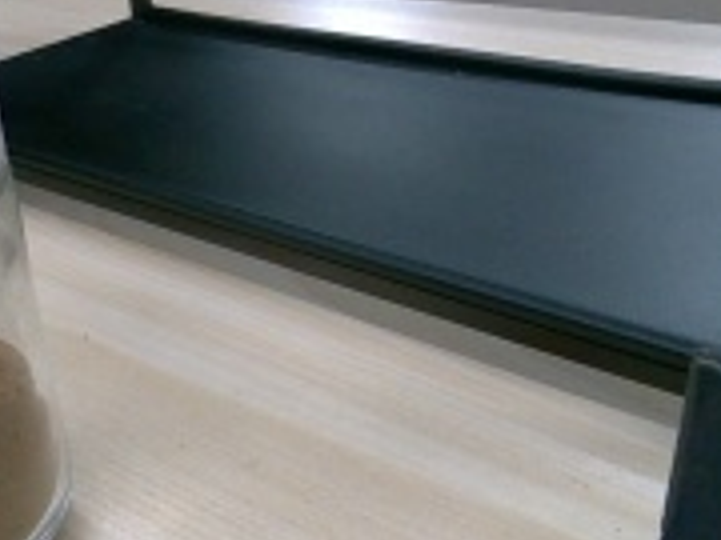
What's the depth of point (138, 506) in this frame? 204 millimetres
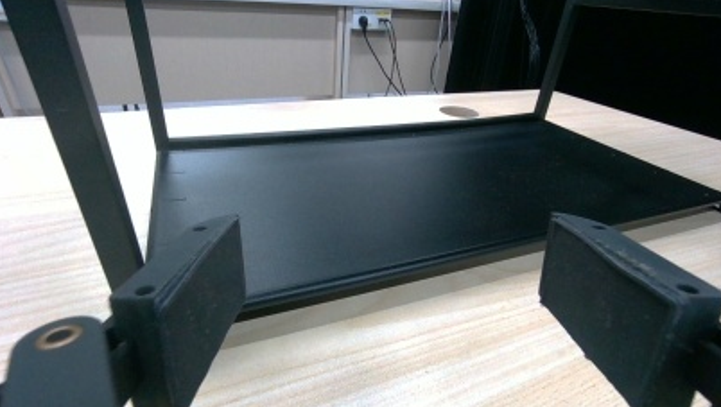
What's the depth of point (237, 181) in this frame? 228 millimetres
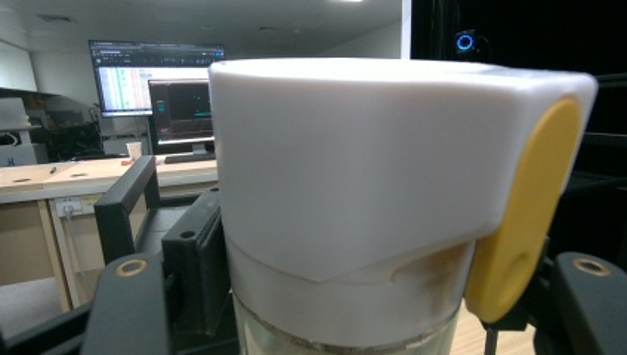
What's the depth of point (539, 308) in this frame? 70 millimetres
